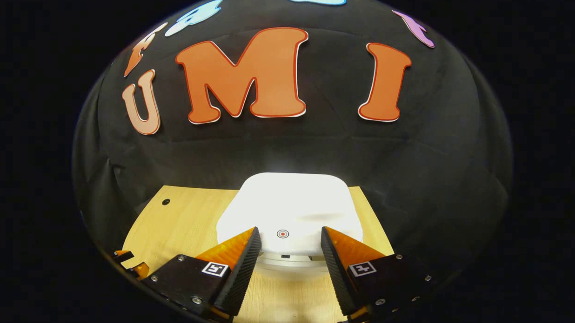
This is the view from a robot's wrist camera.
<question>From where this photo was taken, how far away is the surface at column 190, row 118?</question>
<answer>36.8 centimetres.</answer>
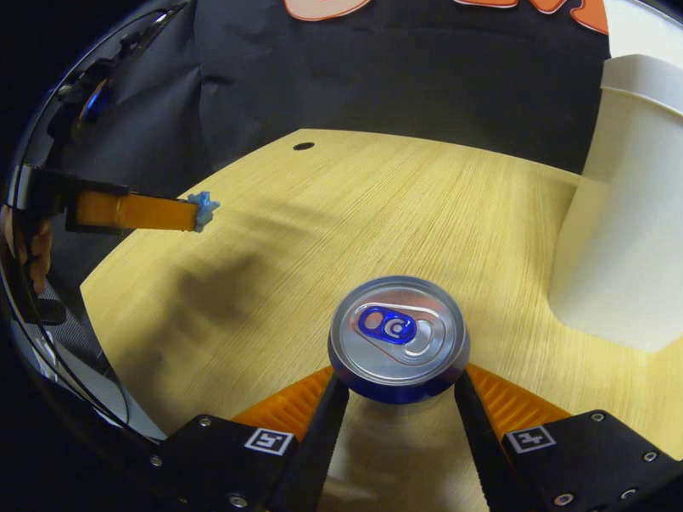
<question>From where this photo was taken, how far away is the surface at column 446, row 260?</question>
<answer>26.9 centimetres.</answer>
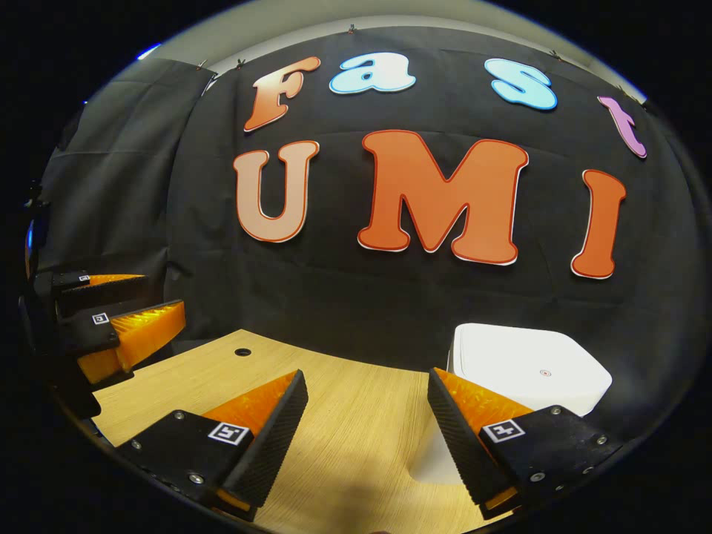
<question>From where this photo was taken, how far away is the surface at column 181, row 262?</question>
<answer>58.0 centimetres.</answer>
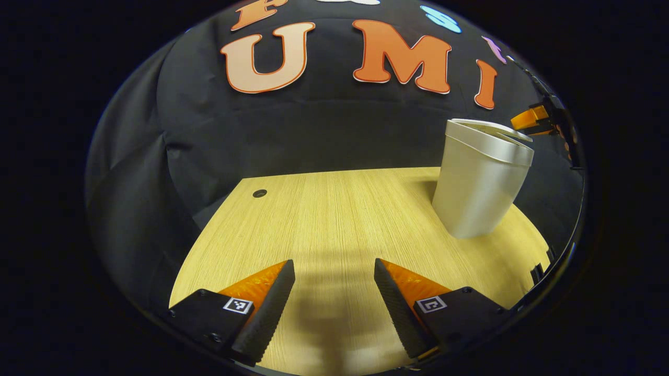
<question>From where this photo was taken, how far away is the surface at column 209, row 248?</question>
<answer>30.6 centimetres.</answer>
